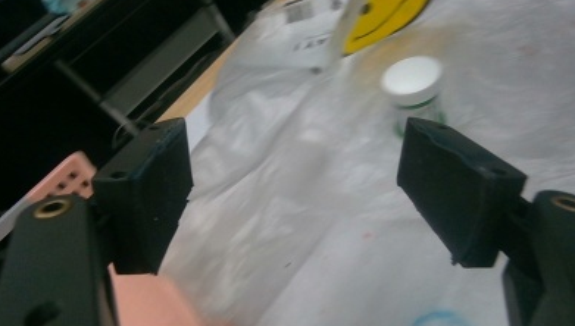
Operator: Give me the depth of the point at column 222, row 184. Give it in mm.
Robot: 330 millimeters
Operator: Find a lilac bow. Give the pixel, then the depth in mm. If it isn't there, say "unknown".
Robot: unknown
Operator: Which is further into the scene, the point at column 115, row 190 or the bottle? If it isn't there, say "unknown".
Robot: the bottle
